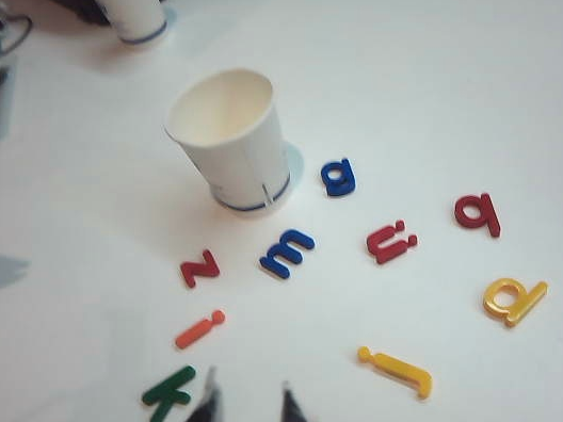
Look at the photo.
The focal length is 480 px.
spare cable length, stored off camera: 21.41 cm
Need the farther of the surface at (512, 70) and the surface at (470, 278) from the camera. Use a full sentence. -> Between the surface at (512, 70) and the surface at (470, 278), the more distant from the lens is the surface at (512, 70).
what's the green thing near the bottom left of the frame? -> a green plastic letter k
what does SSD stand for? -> solid-state drive
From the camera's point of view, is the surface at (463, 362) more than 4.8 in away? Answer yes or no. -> yes
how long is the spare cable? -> 21.41 cm
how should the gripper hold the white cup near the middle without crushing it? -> light grip on the sides
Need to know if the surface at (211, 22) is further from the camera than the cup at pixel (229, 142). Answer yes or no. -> yes
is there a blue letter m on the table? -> Yes, there's a blue m on the table.
